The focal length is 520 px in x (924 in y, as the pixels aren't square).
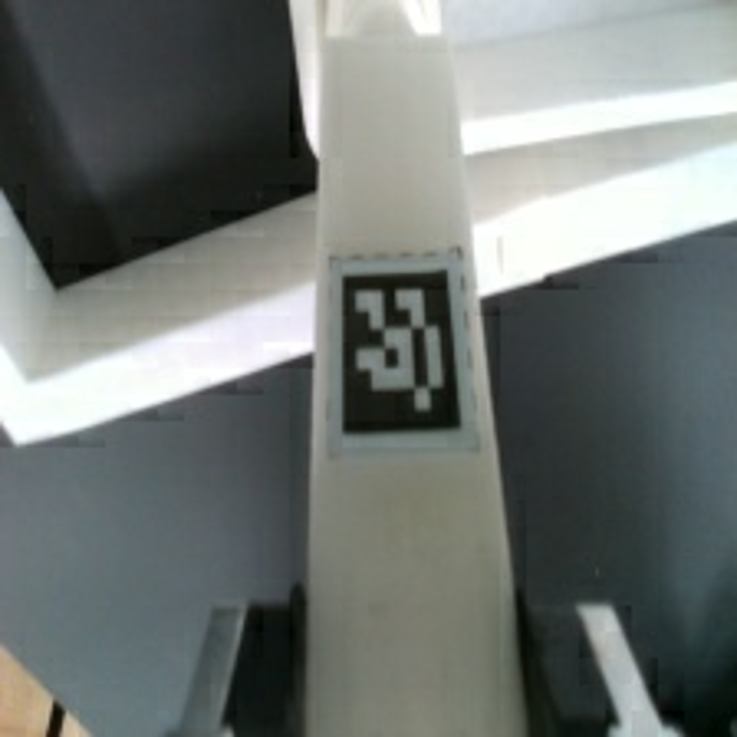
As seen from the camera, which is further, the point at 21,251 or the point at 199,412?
the point at 199,412

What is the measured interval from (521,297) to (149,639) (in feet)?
0.96

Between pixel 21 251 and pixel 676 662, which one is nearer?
pixel 21 251

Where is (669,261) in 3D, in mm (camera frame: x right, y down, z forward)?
(132, -25, 232)

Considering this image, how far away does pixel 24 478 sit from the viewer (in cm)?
28.7

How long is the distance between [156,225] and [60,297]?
50mm

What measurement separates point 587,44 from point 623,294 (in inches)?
3.27

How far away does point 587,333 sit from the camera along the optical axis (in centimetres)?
25.0

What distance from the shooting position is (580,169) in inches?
6.98

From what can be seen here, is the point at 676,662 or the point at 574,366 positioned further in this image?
the point at 676,662

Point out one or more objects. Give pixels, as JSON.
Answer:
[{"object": "leg", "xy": [403, 363]}]

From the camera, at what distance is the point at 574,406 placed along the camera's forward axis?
27.3 cm

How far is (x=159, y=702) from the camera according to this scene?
41.8 centimetres

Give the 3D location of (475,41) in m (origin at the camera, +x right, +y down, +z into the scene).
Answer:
(0.036, -0.063, 0.183)

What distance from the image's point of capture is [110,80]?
0.615 ft

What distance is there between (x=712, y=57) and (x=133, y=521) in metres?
0.31

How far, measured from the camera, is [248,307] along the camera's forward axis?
0.20 metres

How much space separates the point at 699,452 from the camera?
29.5 centimetres
